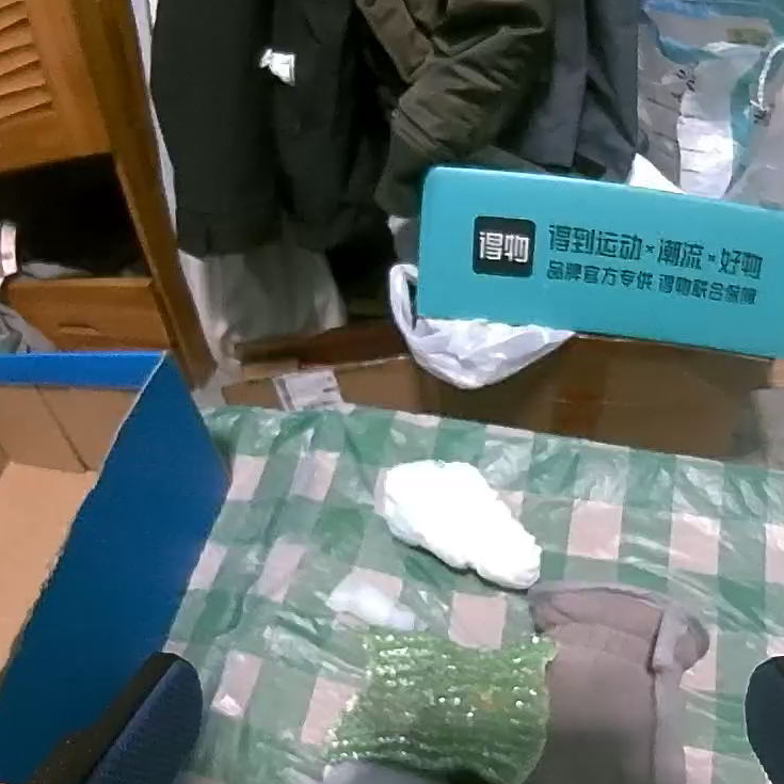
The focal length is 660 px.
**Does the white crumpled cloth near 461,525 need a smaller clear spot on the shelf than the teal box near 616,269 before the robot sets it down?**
Yes

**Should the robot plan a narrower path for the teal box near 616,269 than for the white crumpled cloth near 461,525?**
No

